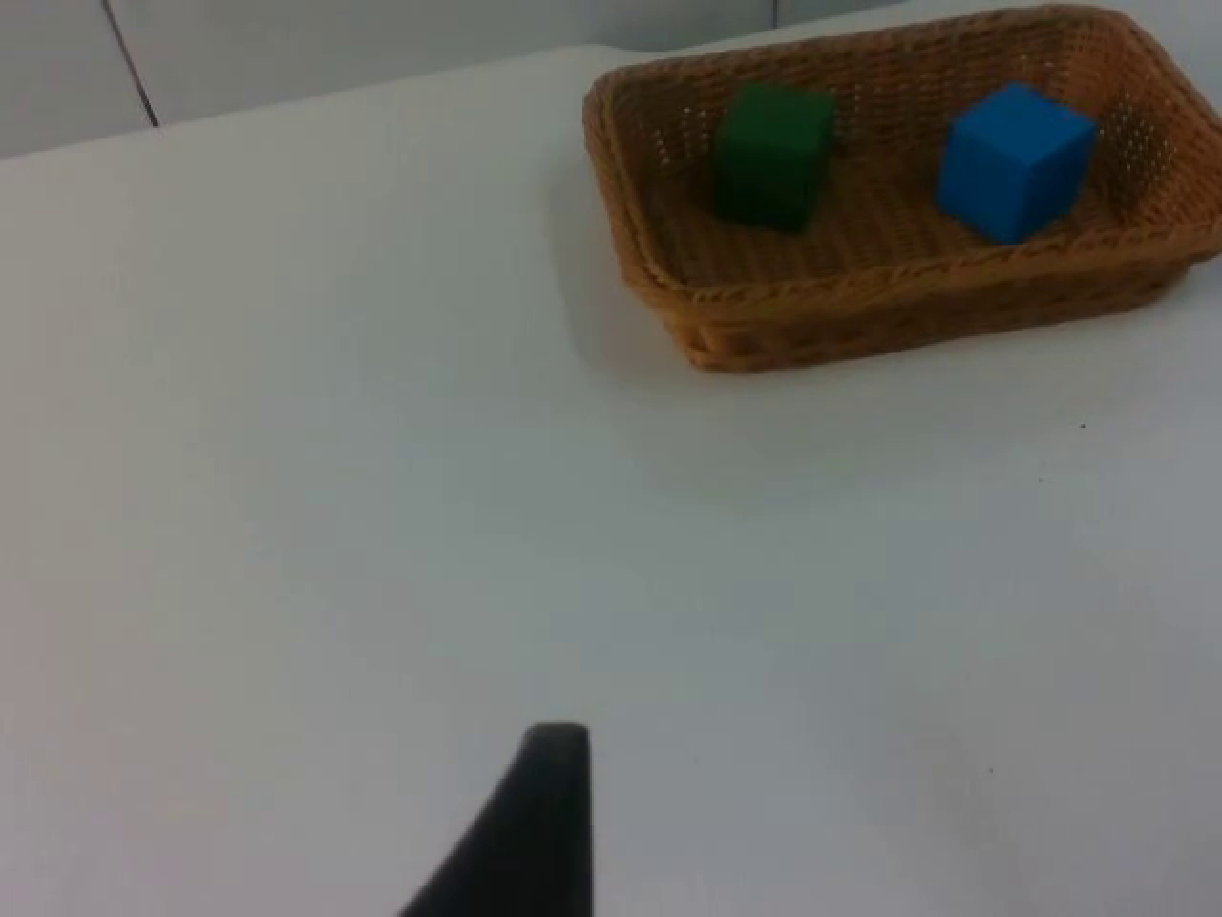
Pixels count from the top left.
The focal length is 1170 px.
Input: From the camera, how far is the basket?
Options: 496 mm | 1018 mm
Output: 496 mm
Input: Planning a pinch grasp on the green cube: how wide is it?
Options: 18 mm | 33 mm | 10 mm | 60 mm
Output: 60 mm
